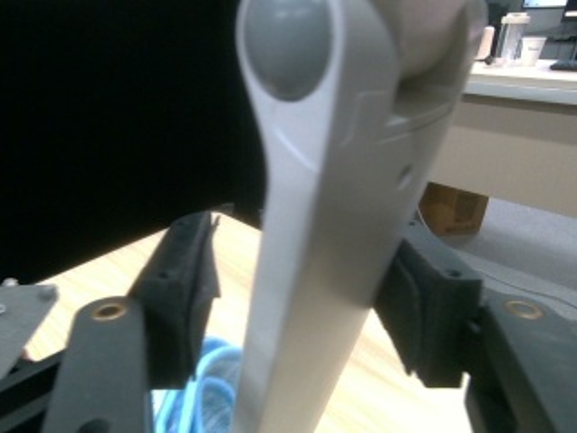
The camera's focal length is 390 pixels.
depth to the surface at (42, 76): 0.61m
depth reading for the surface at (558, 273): 1.59m
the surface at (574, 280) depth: 1.54m
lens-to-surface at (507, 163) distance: 1.36m
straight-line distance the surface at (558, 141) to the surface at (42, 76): 1.37m
